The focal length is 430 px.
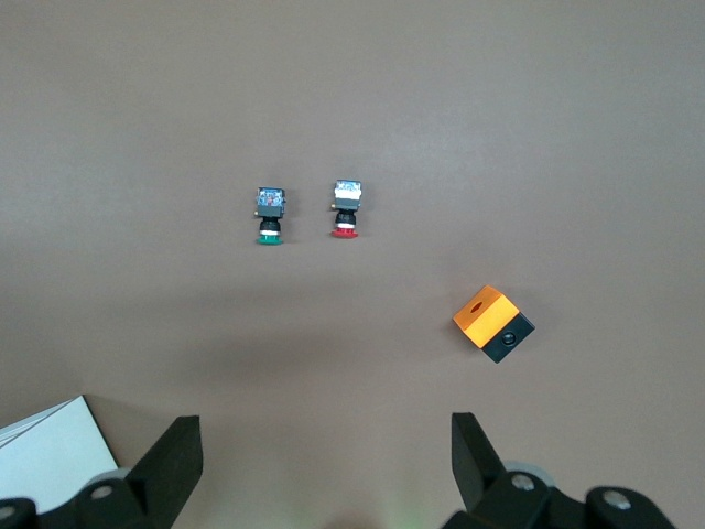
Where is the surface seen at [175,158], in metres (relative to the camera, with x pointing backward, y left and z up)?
(-0.613, 0.259, 0.156)

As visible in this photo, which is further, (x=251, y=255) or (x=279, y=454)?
(x=279, y=454)

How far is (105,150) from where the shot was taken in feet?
2.013

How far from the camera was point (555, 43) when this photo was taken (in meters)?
0.578

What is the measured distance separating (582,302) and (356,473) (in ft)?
1.426

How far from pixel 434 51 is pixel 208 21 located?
315mm

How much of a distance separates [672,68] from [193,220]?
0.703 m

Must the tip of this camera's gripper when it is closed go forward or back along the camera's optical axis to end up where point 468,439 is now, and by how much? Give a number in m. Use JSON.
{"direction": "back", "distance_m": 0.033}

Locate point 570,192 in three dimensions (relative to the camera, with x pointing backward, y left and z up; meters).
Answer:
(-0.605, -0.307, 0.106)

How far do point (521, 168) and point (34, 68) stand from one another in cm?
70.5

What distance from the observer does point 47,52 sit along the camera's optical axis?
0.597 metres

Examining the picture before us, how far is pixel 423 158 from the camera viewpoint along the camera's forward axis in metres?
0.605

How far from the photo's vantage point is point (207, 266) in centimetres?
63.3

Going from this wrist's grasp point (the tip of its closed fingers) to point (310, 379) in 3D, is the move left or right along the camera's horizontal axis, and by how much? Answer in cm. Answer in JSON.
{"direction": "left", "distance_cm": 5.8}

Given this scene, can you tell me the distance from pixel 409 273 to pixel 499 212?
0.514 feet

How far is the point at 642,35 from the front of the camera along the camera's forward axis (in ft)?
1.882

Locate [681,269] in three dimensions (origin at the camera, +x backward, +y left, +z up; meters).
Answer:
(-0.616, -0.476, -0.005)

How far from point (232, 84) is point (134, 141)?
165 millimetres

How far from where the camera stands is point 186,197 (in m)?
0.620

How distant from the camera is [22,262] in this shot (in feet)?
2.095

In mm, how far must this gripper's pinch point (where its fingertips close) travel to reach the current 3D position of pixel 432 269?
481

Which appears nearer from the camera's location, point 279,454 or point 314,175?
point 314,175

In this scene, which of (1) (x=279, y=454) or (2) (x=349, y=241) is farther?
(1) (x=279, y=454)

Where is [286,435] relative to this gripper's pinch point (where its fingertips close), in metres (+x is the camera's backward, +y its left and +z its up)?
(-0.503, 0.096, -0.206)

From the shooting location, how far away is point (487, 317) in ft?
1.826
